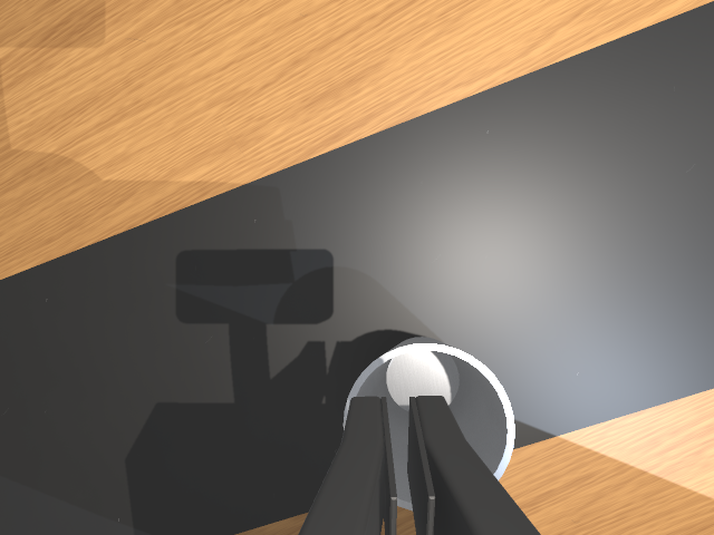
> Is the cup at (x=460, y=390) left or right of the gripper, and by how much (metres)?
It comes to 0.051 metres right.
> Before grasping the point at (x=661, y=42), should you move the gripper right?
Yes.
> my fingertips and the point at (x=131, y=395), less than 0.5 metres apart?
Yes.
